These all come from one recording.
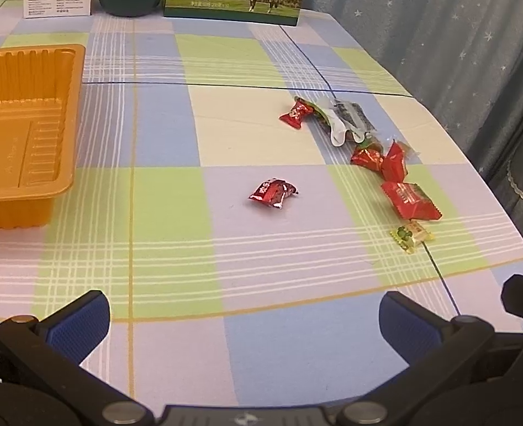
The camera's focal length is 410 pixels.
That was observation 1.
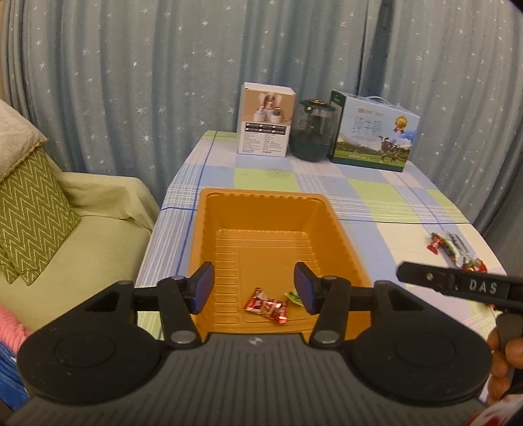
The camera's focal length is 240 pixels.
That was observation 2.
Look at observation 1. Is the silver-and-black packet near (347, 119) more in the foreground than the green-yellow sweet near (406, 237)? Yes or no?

no

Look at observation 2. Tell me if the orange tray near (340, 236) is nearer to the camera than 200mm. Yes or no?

no

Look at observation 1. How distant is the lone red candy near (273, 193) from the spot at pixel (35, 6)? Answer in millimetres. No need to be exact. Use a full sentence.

The lone red candy near (273, 193) lies at a distance from the spot at pixel (35, 6) of about 600mm.

